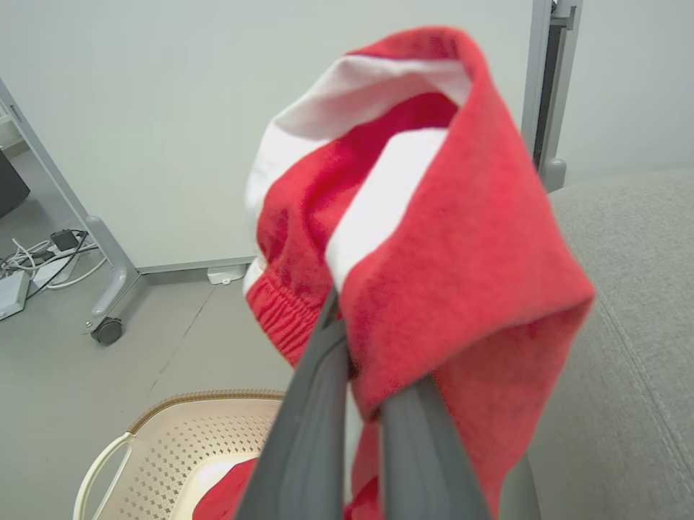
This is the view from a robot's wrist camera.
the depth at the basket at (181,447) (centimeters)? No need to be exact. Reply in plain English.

In camera coordinates, the basket at (181,447) has a depth of 54 centimeters.

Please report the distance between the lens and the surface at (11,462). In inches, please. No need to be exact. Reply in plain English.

The z-distance from the camera to the surface at (11,462) is 26 inches.

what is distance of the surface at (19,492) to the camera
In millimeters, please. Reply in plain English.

The surface at (19,492) sits 601 millimeters from the camera.

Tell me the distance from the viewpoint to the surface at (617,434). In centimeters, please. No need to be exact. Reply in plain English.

The distance between the lens and the surface at (617,434) is 22 centimeters.

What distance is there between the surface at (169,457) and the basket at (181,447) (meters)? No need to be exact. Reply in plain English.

Going straight from the surface at (169,457) to the basket at (181,447) covers 0.02 meters.

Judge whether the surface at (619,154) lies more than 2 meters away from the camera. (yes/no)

No

